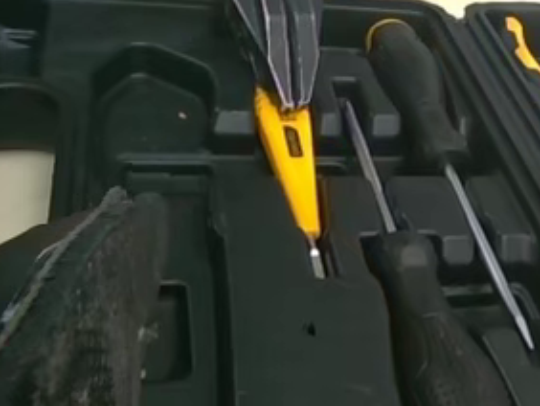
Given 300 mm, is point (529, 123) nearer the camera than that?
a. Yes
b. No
a
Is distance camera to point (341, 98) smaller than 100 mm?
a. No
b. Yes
a
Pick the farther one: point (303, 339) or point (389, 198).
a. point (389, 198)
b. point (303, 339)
a
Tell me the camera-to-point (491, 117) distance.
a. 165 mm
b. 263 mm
b
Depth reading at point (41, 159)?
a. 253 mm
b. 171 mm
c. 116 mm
a
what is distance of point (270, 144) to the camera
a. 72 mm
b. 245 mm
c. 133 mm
b
